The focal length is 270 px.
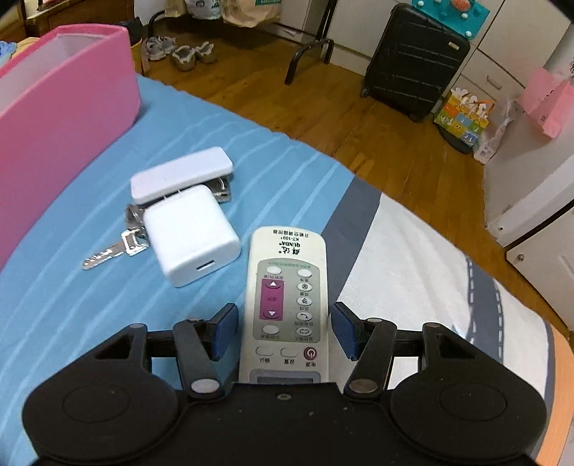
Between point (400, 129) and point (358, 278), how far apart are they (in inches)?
43.23

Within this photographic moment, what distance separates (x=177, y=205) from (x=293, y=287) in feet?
0.306

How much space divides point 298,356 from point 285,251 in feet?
0.224

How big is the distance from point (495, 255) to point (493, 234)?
93mm

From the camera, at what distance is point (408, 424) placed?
4.2 cm

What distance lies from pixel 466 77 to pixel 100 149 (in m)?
1.467

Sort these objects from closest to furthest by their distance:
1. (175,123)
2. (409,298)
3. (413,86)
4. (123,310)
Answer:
1. (123,310)
2. (409,298)
3. (175,123)
4. (413,86)

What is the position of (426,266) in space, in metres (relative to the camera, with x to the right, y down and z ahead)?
(0.122, 0.015, 0.209)

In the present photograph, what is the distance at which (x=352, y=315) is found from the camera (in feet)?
0.363

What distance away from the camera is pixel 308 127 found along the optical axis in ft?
2.944

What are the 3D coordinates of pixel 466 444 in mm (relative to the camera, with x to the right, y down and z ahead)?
(35, 38, 32)

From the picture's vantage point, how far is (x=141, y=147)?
0.216 metres

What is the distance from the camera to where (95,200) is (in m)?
0.184

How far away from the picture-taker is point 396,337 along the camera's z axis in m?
0.086

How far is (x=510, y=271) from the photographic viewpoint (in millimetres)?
842

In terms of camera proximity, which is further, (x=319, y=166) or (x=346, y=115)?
(x=346, y=115)

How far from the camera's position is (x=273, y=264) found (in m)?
0.170

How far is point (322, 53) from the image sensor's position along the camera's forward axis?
1140 mm

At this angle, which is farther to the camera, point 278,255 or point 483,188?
point 483,188

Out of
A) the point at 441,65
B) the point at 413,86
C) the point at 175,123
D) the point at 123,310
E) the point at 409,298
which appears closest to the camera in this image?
the point at 123,310

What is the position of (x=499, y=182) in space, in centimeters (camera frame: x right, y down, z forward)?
(97.1, -30.6, 89.3)

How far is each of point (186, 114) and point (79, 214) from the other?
15.0cm

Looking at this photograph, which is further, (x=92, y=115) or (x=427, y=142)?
(x=427, y=142)
